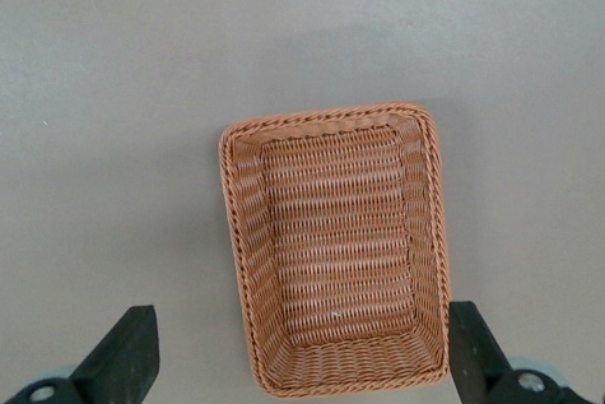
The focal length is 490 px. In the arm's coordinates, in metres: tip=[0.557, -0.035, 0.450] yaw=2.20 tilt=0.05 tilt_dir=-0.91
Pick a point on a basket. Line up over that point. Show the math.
Basket: pixel (331, 193)
Where the gripper would land: (344, 138)
Gap right in the image ≈ -0.017 m
Gap up in the image ≈ -0.067 m
Image right, in the arm's axes = (cos(yaw), sin(yaw)) = (cos(2.20), sin(2.20)) = (-0.589, 0.808)
Image up, in the arm's axes = (-sin(yaw), cos(yaw)) = (-0.808, -0.589)
Move = gap right × image right + gap up × image up = -0.017 × (-0.589, 0.808) + (-0.067) × (-0.808, -0.589) = (0.064, 0.026) m
Goal = tip + move = (0.557, -0.035) + (0.064, 0.026) = (0.621, -0.009) m
Distance to move = √(0.064² + 0.026²) = 0.069 m
Lined up already (within 0.02 m)? 0.069 ≥ 0.02, so no
